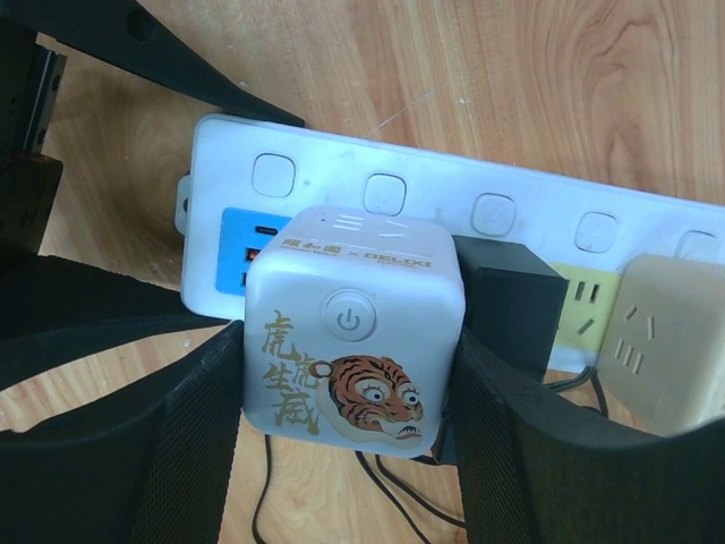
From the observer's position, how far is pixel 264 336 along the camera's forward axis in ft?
0.418

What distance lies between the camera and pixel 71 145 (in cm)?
20.5

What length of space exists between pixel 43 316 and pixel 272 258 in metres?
0.082

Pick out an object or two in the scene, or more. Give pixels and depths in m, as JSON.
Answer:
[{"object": "black plug", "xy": [509, 300], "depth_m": 0.143}, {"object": "cube", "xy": [350, 323], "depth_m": 0.125}]

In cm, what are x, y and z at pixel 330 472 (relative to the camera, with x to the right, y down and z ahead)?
(-1.7, 10.5, 25.6)

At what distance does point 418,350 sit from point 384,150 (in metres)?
0.083

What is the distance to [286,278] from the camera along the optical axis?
12.2 cm

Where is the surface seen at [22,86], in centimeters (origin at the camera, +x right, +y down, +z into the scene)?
(-9.4, -5.1, 13.4)

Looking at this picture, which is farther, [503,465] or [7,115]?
[7,115]

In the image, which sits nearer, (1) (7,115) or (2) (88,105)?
(1) (7,115)

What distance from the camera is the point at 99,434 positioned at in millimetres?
67

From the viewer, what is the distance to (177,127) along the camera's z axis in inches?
8.00

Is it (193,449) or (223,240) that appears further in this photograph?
(223,240)

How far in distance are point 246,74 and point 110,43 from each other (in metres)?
0.079

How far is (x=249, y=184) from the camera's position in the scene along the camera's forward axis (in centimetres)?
18.0

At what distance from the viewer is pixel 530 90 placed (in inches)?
7.88

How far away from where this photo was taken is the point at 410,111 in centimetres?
20.2

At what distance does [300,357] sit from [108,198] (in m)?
0.137
